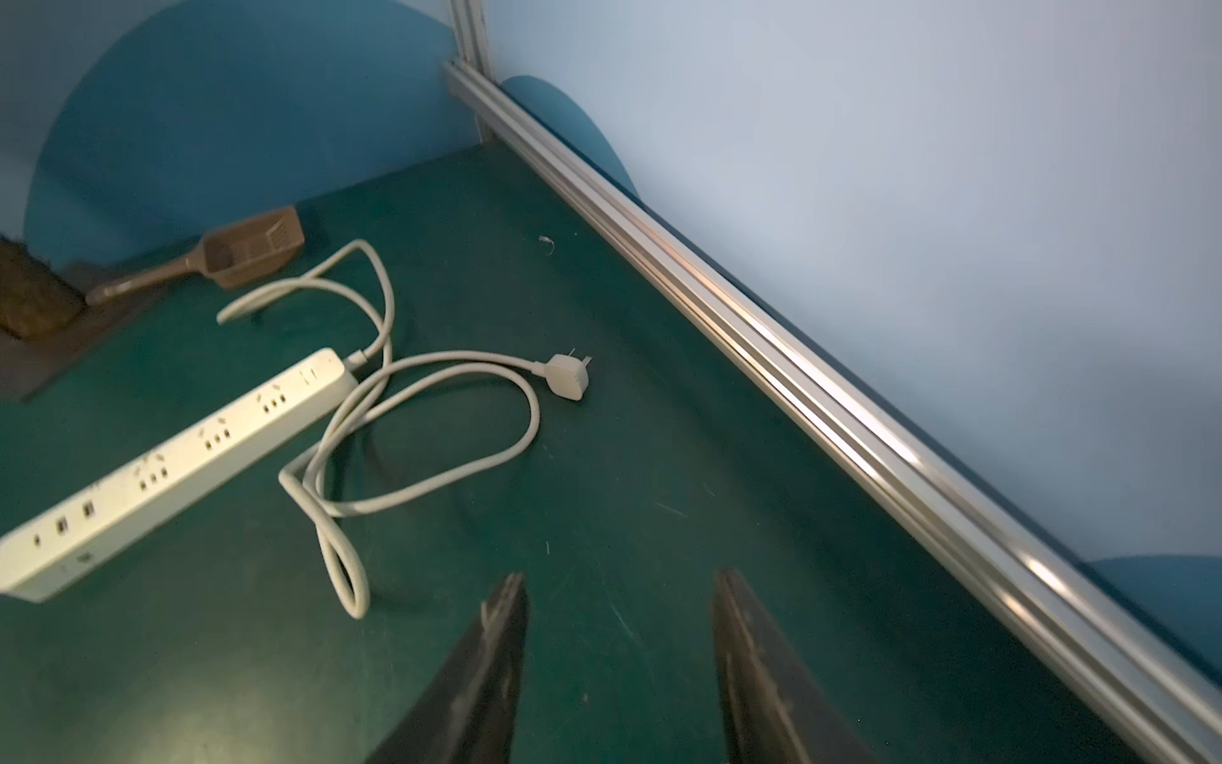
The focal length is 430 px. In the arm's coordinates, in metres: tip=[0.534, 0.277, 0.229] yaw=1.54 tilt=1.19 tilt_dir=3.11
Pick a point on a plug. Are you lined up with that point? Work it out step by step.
Plug: pixel (566, 375)
Going straight down, the gripper lands at: (606, 709)
Gap right in the picture ~ -0.037 m
Gap up in the picture ~ 0.208 m
Picture right, in the arm's axes = (cos(yaw), sin(yaw)) = (cos(1.54), sin(1.54)) = (0.031, 1.000)
Picture up, in the arm's axes = (-sin(yaw), cos(yaw)) = (-1.000, 0.031)
Move = gap right * picture right + gap up * picture up = -0.037 * (0.031, 1.000) + 0.208 * (-1.000, 0.031) = (-0.209, -0.031) m
Target = tip + move = (0.534, 0.277) + (-0.209, -0.031) = (0.325, 0.246) m
Length of the move = sqrt((-0.209)**2 + (-0.031)**2) = 0.211 m
Lined up (within 0.02 m)? 0.211 >= 0.02, so no
